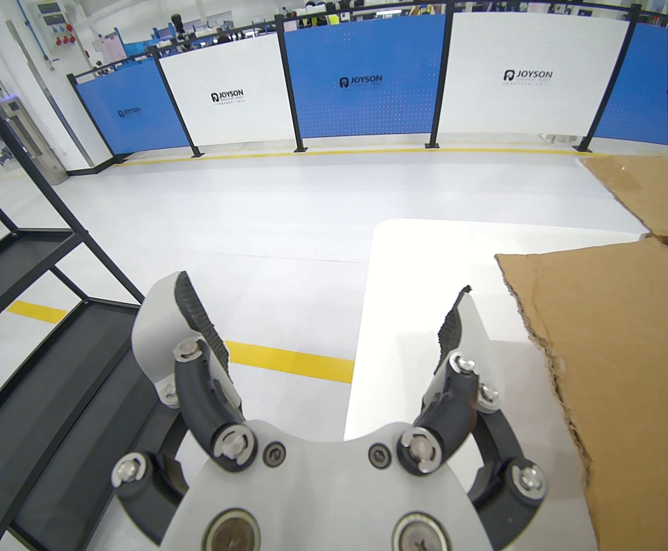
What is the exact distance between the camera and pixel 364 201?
1.92 m

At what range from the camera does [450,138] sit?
2.49m

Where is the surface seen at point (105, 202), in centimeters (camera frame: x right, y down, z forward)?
(-221.6, -80.3, 240.8)

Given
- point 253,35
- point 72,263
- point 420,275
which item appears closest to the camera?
point 420,275

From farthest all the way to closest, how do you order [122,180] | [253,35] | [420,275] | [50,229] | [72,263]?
[122,180] > [253,35] > [72,263] > [50,229] > [420,275]

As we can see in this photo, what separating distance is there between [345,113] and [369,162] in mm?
605

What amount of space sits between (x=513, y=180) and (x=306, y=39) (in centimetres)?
213.9

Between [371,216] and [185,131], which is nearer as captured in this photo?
[371,216]

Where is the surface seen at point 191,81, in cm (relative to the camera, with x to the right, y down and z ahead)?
(-140.1, -211.2, 249.7)

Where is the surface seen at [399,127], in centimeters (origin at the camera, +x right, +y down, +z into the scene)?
(75.9, -155.7, 246.6)

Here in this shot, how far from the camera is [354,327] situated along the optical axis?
1.17 metres

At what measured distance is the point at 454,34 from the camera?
1.89 meters

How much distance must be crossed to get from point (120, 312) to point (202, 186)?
6.190 feet

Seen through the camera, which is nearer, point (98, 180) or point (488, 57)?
point (488, 57)

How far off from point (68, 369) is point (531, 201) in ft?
8.53

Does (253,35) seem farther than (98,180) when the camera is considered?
No

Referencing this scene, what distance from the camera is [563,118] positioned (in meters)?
2.11

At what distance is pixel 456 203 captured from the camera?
5.774ft

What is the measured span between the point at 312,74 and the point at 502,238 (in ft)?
8.81

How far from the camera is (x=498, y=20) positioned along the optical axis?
175.2 centimetres

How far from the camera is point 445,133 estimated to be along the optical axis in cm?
247.8

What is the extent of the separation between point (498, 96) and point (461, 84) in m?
0.37

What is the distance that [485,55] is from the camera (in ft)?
6.36
